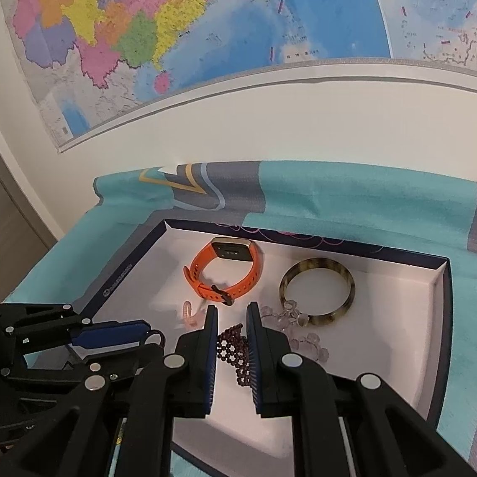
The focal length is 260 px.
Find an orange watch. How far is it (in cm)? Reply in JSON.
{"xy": [223, 247], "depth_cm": 24.5}
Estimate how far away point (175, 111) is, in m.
0.310
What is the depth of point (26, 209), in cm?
104.1
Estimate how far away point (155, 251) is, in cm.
28.9
